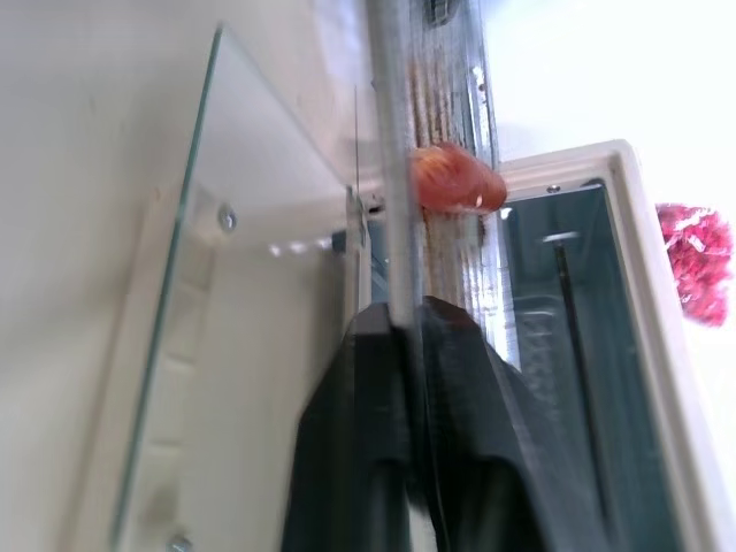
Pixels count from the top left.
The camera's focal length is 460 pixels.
how far point [625, 236] from point [604, 147]
I need it in cm.
Answer:
5.5cm
Is point [625, 236] more distant from the camera than 45cm? Yes or no?
Answer:
No
is point [90, 329] behind point [604, 147] depth-wise
Yes or no?
Answer:
No
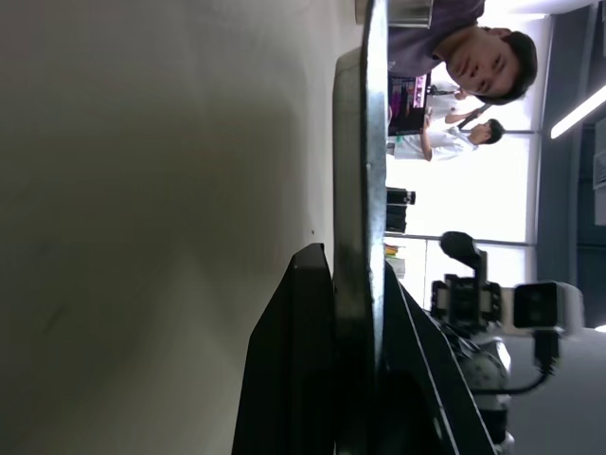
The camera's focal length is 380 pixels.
how far point [204, 119] from point [216, 48]
I need it in cm.
Answer:
2.1cm
Is point [521, 318] more distant from the camera than 20cm? Yes or no?
Answer:
Yes
is point [313, 291] behind point [231, 25] depth-wise
Yes or no?
Answer:
No
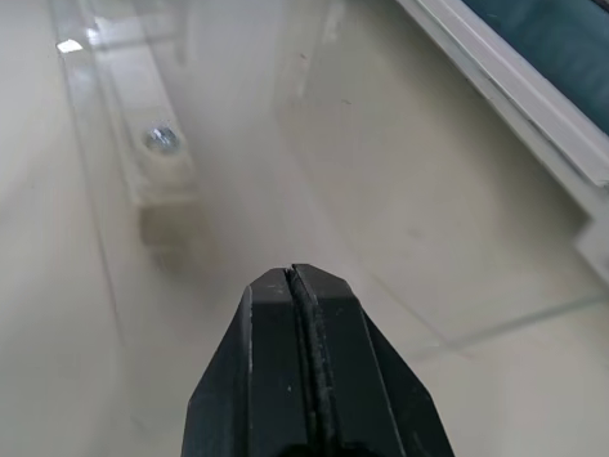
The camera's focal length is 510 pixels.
how far point [255, 372] from point [527, 83]
I need it in cm.
Answer:
17.6cm
Is point [80, 444] more distant from the camera than 30cm? Yes or no?
Answer:
No
is point [304, 313] behind point [502, 72] depth-wise
Yes or no?
Answer:
No
